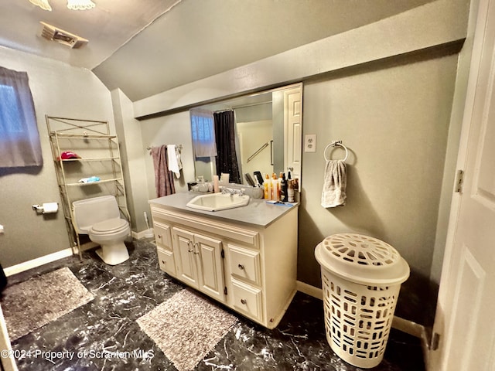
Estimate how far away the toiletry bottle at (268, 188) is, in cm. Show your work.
Edges: (266, 174), (268, 200)
True size ≈ 23.5 cm
Apparent size = sqrt((268 - 266)^2 + (200 - 174)^2) = 26 px
Focal length ≈ 190 px
Depth = focal length * true size / apparent size = 190 * 23.5 / 26 = 171.7 cm
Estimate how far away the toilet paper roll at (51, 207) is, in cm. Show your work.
Edges: (42, 208), (58, 207)
True size ≈ 18.8 cm
Apparent size = sqrt((58 - 42)^2 + (208 - 207)^2) = 16 px
Depth = focal length * true size / apparent size = 190 * 18.8 / 16 = 223.2 cm
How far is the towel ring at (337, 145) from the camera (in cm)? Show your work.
Edges: (323, 151), (348, 151)
True size ≈ 18.2 cm
Apparent size = 348 - 323 = 25 px
Depth = focal length * true size / apparent size = 190 * 18.2 / 25 = 138.3 cm
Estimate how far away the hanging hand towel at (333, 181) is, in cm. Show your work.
Edges: (335, 159), (333, 207)
True size ≈ 34.0 cm
Apparent size = sqrt((335 - 333)^2 + (207 - 159)^2) = 48 px
Depth = focal length * true size / apparent size = 190 * 34.0 / 48 = 134.6 cm
